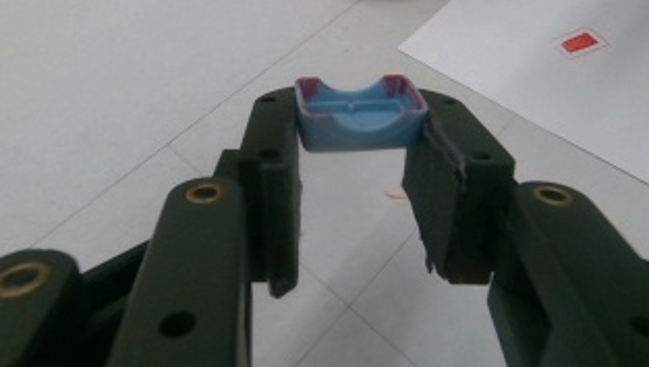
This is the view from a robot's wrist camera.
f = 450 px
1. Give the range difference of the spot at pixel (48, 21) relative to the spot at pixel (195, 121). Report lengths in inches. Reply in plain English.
1.5 inches farther.
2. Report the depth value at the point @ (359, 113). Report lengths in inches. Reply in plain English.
Close to 3.3 inches.
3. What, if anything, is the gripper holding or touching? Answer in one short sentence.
It is holding a small blue plastic piece with reddish edges between its fingertips.
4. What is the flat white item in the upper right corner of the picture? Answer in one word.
Paper
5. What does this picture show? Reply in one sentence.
A dark two-fingered gripper holds a small blue plastic piece with reddish edges above a white surface marked with thin lines, with a white sheet bearing a red rectangle at the upper right.
